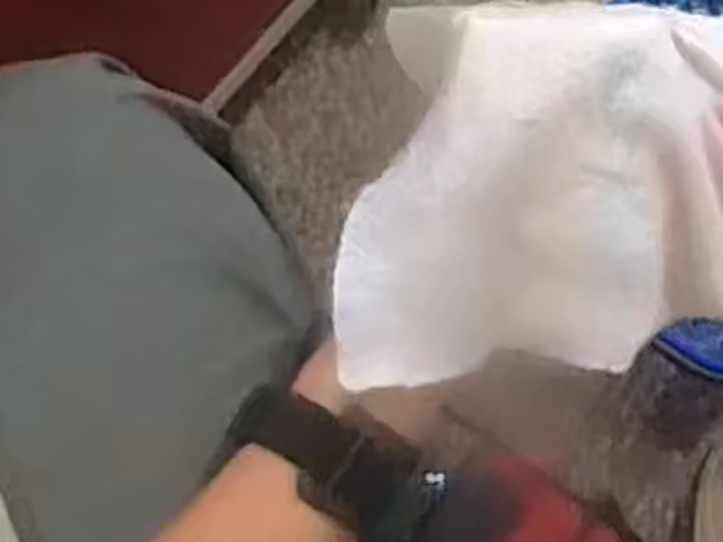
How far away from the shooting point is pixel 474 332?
388mm

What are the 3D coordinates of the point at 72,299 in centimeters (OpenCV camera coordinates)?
(-10.5, 1.0, 41.8)

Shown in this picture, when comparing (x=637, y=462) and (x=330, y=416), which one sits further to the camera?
(x=637, y=462)

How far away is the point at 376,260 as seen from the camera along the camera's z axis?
0.383m

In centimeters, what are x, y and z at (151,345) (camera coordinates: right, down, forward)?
(-7.9, 2.8, 43.0)

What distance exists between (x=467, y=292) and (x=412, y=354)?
0.028 meters

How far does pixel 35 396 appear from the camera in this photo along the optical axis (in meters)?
0.405

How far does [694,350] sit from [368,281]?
0.561 m

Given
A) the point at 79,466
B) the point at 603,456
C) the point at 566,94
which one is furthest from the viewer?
the point at 603,456

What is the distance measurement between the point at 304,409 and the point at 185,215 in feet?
0.337

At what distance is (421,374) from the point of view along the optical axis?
0.385 metres

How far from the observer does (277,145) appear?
952mm

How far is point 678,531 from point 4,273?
639 millimetres

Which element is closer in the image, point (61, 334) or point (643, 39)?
point (643, 39)

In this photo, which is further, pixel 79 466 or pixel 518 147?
pixel 79 466

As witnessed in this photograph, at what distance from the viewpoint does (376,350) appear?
0.382m

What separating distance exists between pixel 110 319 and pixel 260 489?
0.090 meters

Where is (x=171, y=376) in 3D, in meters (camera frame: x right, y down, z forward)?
(-0.072, 0.040, 0.432)

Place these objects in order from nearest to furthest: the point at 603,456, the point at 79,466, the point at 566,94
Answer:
1. the point at 566,94
2. the point at 79,466
3. the point at 603,456

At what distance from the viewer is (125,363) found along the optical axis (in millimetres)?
424

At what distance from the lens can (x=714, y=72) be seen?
376 mm

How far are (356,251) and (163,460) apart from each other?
0.113 metres

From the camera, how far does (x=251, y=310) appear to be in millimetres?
450
